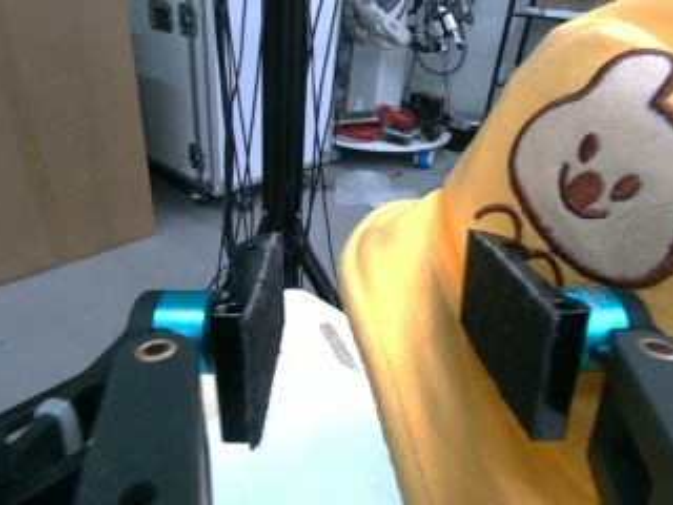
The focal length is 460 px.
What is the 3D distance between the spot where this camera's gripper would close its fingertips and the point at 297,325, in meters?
0.334

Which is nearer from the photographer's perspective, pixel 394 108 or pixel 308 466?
pixel 308 466

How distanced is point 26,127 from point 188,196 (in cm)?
80.3

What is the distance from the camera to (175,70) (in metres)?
1.748

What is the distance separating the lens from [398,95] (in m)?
2.814

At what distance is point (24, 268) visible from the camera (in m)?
1.452

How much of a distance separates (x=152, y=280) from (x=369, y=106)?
172.8 centimetres

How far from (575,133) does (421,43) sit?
268.4 centimetres

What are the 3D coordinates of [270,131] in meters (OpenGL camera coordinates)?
(-0.162, 0.294, -1.109)

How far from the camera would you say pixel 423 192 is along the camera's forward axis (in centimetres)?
236.0

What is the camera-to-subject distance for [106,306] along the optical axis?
139.1 cm

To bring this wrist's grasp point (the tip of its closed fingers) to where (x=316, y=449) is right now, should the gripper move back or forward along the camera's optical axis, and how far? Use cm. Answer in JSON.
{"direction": "forward", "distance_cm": 19.3}

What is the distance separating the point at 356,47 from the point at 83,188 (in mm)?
1744

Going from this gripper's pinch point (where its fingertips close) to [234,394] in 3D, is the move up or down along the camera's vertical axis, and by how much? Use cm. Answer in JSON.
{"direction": "down", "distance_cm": 1.8}

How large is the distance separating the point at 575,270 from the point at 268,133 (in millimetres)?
1085

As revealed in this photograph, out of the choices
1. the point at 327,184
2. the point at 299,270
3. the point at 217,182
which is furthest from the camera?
the point at 327,184

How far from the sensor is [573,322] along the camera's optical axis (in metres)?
0.073

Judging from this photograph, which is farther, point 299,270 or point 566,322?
point 299,270

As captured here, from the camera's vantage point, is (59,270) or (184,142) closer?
(59,270)

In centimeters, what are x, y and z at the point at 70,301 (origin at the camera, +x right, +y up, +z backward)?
(-82.5, -15.3, -139.5)

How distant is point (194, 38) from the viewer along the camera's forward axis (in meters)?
1.619

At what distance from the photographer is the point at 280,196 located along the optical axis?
117.9 cm

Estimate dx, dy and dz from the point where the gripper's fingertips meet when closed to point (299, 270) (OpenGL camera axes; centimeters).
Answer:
(-11.0, -4.3, -116.4)

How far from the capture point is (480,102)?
2902 mm

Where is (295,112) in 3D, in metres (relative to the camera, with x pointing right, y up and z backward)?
(-0.098, 0.332, -1.082)

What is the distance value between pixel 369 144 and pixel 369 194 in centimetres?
41.8

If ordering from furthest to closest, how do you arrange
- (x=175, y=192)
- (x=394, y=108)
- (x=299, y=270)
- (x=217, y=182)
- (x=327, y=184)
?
(x=394, y=108) → (x=327, y=184) → (x=175, y=192) → (x=217, y=182) → (x=299, y=270)
